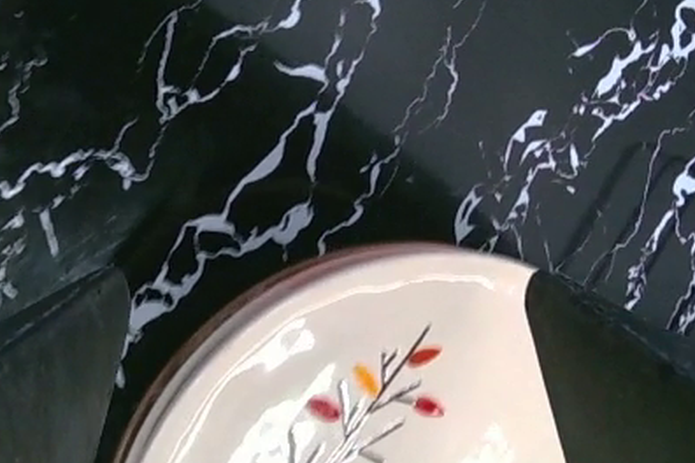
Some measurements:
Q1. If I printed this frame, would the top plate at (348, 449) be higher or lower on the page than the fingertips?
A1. lower

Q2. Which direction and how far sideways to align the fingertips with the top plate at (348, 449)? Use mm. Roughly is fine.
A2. 4 right

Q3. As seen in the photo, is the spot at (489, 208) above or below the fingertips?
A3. above

